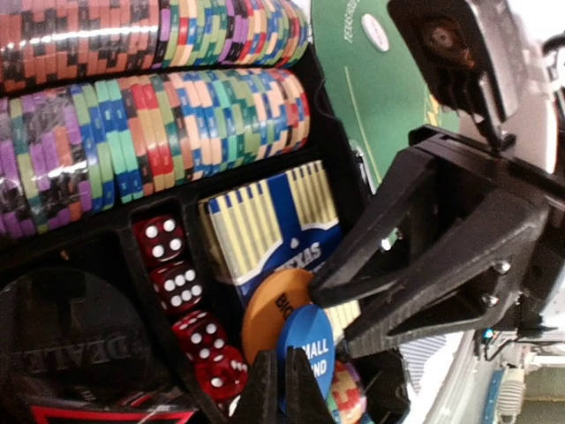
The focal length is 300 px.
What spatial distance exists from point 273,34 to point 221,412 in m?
0.159

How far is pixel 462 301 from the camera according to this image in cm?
11.4

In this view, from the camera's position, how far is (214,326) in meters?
0.103

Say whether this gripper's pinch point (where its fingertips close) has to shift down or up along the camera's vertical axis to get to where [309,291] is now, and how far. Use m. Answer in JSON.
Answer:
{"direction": "up", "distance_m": 0.018}

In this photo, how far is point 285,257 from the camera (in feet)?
0.401

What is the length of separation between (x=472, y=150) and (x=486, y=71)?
5.4 cm

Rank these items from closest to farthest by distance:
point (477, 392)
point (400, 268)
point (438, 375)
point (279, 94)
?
point (279, 94) → point (400, 268) → point (438, 375) → point (477, 392)

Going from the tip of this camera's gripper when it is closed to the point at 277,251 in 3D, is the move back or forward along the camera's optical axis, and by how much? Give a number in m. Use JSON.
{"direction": "forward", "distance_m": 0.026}

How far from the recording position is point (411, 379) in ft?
0.622

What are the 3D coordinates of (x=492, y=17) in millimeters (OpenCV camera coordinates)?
(56, -50, 54)

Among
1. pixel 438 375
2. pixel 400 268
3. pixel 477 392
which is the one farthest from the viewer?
pixel 477 392

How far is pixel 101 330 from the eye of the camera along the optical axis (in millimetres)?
83

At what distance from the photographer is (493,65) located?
0.065 m

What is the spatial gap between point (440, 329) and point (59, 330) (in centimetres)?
14.1

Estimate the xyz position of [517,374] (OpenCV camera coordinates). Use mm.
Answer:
(701, 488, 599)

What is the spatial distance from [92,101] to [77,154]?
0.015 m

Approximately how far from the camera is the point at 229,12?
0.098m

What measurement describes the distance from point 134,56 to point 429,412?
1.381 ft

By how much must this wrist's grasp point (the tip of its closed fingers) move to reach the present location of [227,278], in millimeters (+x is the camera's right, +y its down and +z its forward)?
(-19, -26, 12)

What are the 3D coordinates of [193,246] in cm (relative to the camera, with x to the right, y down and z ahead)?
(-3.1, 1.4, 10.5)

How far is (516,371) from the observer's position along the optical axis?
24.56 inches

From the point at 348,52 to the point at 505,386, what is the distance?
0.888 metres

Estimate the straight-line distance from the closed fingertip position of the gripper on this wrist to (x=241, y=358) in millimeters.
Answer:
19

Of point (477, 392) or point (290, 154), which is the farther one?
point (477, 392)

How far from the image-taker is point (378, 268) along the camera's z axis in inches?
5.34

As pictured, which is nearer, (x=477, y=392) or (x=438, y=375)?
(x=438, y=375)

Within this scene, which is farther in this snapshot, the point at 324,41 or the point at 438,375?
the point at 438,375
